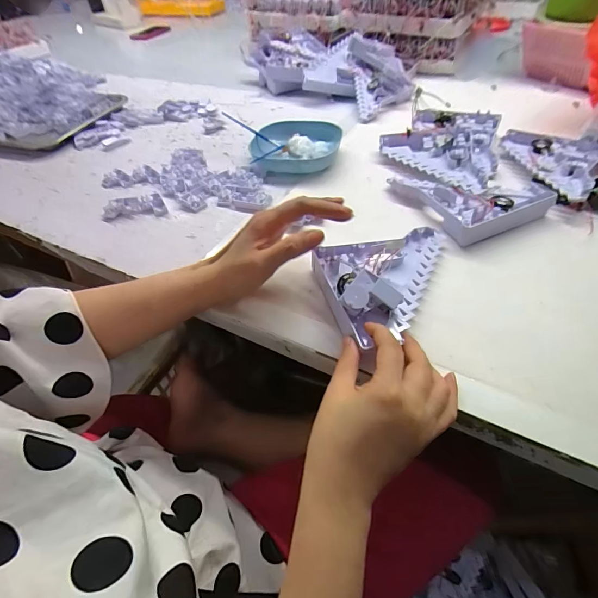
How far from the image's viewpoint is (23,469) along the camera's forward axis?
0.213 metres

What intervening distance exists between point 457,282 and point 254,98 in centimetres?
64.0

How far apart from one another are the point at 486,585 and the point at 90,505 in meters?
0.669

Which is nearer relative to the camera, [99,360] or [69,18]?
[99,360]

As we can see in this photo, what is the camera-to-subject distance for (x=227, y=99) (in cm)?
78.8

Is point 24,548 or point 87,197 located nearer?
point 24,548

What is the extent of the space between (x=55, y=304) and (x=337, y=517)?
12.02 inches

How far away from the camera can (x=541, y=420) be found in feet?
0.891

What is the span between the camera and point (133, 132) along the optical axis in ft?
2.249

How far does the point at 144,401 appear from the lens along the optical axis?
23.29 inches

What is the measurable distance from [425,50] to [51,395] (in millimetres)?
939

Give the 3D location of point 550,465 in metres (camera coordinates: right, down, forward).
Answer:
(0.194, 0.128, 0.271)

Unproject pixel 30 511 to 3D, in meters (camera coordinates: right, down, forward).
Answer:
(-0.161, 0.127, 0.211)

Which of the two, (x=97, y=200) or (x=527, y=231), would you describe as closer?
(x=527, y=231)

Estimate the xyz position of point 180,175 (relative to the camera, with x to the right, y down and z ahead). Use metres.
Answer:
(-0.185, -0.193, 0.548)

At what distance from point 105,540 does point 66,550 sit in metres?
0.020

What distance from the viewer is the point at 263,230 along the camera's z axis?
0.310 metres

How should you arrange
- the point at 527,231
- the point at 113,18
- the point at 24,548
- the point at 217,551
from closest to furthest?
the point at 24,548
the point at 217,551
the point at 527,231
the point at 113,18

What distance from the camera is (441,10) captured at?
739mm

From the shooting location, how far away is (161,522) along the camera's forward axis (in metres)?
0.266

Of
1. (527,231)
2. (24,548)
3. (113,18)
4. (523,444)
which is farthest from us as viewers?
(113,18)

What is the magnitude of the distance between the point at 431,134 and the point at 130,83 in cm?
79.8

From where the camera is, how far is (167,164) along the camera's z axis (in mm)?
580
